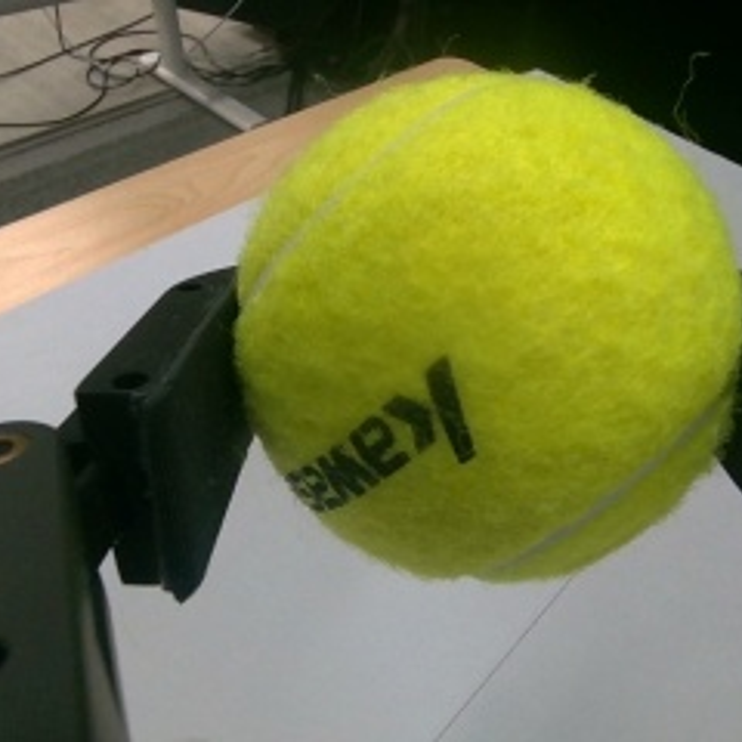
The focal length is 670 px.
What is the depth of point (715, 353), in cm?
8.3
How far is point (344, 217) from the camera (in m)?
0.077
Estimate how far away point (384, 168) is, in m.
0.077
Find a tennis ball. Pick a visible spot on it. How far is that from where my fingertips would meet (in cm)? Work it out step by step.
Where the fingertips would meet: pixel (462, 341), depth ≈ 10.8 cm
Tennis ball: pixel (490, 332), depth ≈ 7.5 cm
Ahead = object depth − fingertip depth = 7.5 − 10.8 = -3.3 cm
Right of the fingertips ≈ 0.2 cm
Down from the fingertips ≈ 0.0 cm
Total distance = √(ahead² + right² + down²) = √((-3.3)² + 0.2² + 0.0²) = 3.3 cm
